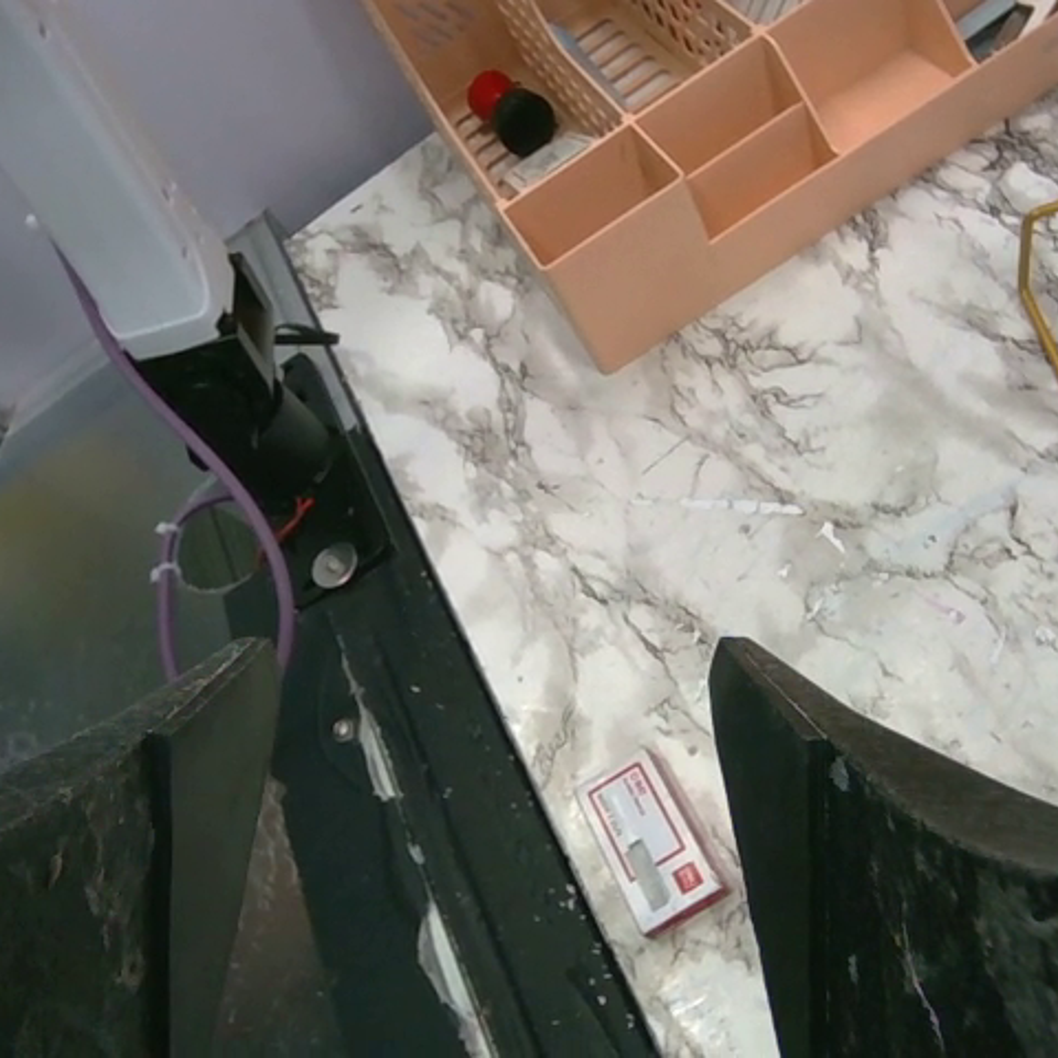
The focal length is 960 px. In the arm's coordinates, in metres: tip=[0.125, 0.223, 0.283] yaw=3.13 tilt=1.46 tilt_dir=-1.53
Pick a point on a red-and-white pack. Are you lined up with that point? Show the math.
Red-and-white pack: at (666, 876)
Spot straight below the gripper: (813, 943)
Gap right in the picture ~ -0.050 m
Gap up in the picture ~ 0.026 m
Picture right, in the arm's axes = (cos(yaw), sin(yaw)) = (cos(3.13), sin(3.13)) = (-1.000, 0.012)
Picture up, in the arm's axes = (-sin(yaw), cos(yaw)) = (-0.012, -1.000)
Move = gap right * picture right + gap up * picture up = -0.050 * (-1.000, 0.012) + 0.026 * (-0.012, -1.000) = (0.050, -0.027) m
Target = tip + move = (0.125, 0.223) + (0.050, -0.027) = (0.175, 0.196) m
Length of the move = sqrt(0.050**2 + (-0.027)**2) = 0.057 m
Lined up (within 0.02 m)? 0.057 >= 0.02, so no
